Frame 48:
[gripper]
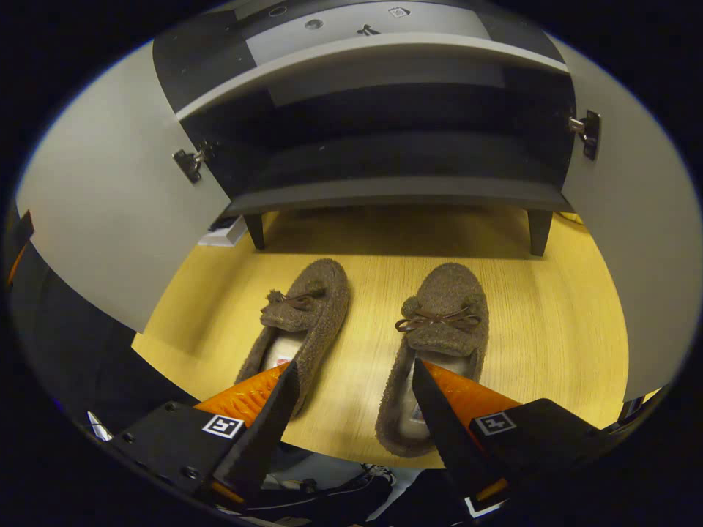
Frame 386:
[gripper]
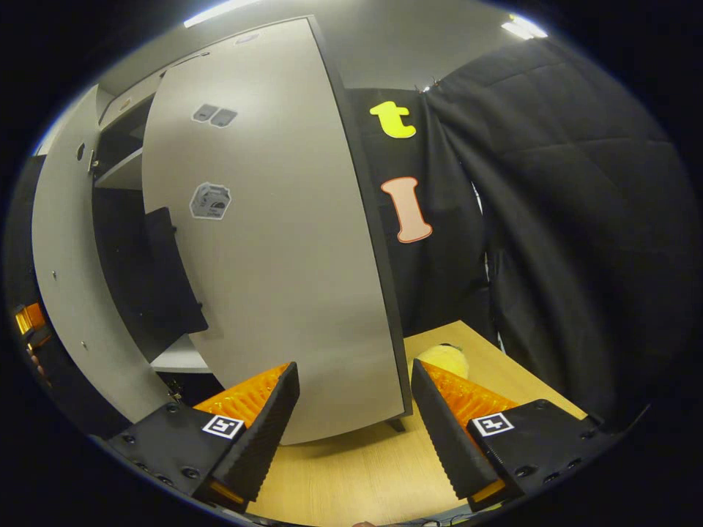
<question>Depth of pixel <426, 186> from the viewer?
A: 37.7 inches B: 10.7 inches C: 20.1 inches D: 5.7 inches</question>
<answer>A</answer>
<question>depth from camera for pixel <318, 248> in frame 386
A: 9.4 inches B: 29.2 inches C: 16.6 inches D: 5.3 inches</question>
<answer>A</answer>
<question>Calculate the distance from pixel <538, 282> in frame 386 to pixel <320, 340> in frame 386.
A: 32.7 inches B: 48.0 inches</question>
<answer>A</answer>
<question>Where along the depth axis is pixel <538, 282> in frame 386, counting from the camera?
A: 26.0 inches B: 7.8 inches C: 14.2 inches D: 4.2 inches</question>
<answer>A</answer>
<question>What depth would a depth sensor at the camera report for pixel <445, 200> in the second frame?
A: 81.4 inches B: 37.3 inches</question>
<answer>B</answer>
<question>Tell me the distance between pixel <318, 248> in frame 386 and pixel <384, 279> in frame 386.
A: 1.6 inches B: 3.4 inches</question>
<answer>B</answer>
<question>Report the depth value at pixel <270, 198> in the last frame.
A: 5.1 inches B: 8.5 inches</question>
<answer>B</answer>
